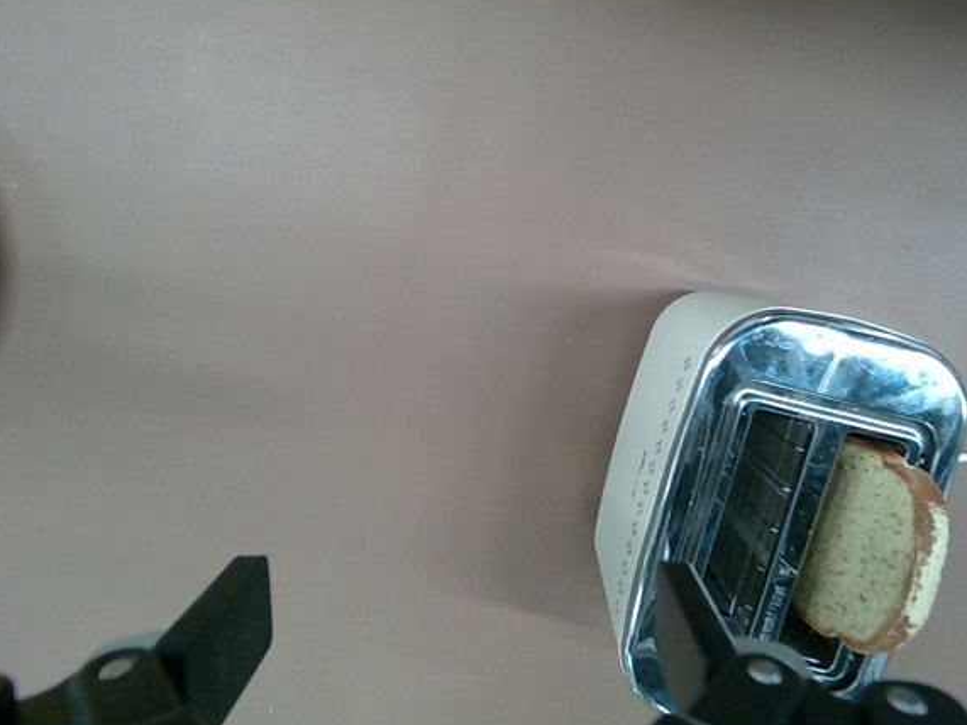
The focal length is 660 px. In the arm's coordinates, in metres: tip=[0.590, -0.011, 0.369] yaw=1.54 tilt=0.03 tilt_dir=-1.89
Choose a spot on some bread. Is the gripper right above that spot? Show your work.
Bread: at (878, 546)
Going straight down, the gripper lands at: (508, 361)
Gap right in the image ≈ 0.194 m
Gap up in the image ≈ -0.068 m
Image right, in the arm's axes = (cos(yaw), sin(yaw)) = (cos(1.54), sin(1.54)) = (0.031, 1.000)
Image up, in the arm's axes = (-sin(yaw), cos(yaw)) = (-1.000, 0.031)
Move = gap right × image right + gap up × image up = 0.194 × (0.031, 1.000) + (-0.068) × (-1.000, 0.031) = (0.074, 0.192) m
Goal = tip + move = (0.590, -0.011) + (0.074, 0.192) = (0.664, 0.181) m
Length of the move = √(0.074² + 0.192²) = 0.206 m
Lined up (within 0.02 m)? 0.206 ≥ 0.02, so no
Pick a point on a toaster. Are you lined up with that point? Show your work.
Toaster: at (751, 392)
Going straight down, the gripper lands at: (508, 361)
Gap right in the image ≈ 0.134 m
Gap up in the image ≈ 0.009 m, ignoring height (the point only appears below the landing spot because of the viewpoint)
Image right, in the arm's axes = (cos(yaw), sin(yaw)) = (cos(1.54), sin(1.54)) = (0.031, 1.000)
Image up, in the arm's axes = (-sin(yaw), cos(yaw)) = (-1.000, 0.031)
Move = gap right × image right + gap up × image up = 0.134 × (0.031, 1.000) + 0.009 × (-1.000, 0.031) = (-0.005, 0.134) m
Goal = tip + move = (0.590, -0.011) + (-0.005, 0.134) = (0.585, 0.123) m
Length of the move = √((-0.005)² + 0.134²) = 0.134 m
Lined up (within 0.02 m)? 0.134 ≥ 0.02, so no
